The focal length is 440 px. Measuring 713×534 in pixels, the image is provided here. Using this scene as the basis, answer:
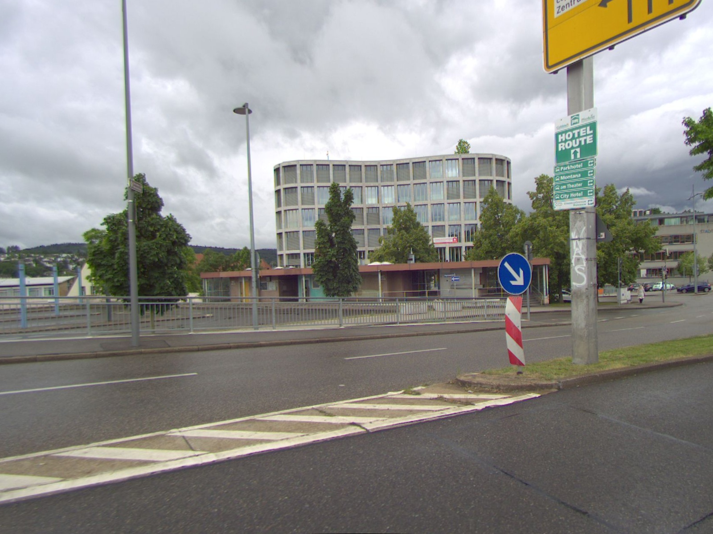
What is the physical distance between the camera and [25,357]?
28.8 ft

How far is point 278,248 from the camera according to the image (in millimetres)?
76595

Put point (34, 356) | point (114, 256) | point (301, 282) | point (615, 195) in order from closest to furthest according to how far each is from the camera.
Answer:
point (34, 356) < point (114, 256) < point (301, 282) < point (615, 195)

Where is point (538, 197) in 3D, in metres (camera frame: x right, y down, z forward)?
(17.15, -6.28, 41.02)

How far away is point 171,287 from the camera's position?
1286cm

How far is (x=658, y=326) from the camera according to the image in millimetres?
15780

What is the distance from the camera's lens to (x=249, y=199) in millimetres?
15106

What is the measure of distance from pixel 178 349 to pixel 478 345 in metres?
6.98

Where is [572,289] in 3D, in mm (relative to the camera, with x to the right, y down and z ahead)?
(3662, 367, 7353)

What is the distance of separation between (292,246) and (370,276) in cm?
3804

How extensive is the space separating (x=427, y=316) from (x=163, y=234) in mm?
9964

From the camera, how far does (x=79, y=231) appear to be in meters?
49.0

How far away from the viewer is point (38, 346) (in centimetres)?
927

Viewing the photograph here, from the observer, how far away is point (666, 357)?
7.30 metres

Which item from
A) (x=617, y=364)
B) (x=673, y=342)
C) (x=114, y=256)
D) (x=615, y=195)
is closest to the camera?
(x=617, y=364)

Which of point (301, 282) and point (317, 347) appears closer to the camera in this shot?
point (317, 347)

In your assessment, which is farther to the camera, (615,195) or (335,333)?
(615,195)

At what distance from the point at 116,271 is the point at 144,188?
96.9 inches

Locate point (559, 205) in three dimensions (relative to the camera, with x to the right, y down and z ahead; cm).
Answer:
(347, -102, 745)

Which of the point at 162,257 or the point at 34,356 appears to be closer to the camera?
the point at 34,356

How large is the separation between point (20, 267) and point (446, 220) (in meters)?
59.3

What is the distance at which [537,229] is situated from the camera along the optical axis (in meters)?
45.5

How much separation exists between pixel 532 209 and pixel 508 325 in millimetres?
35885
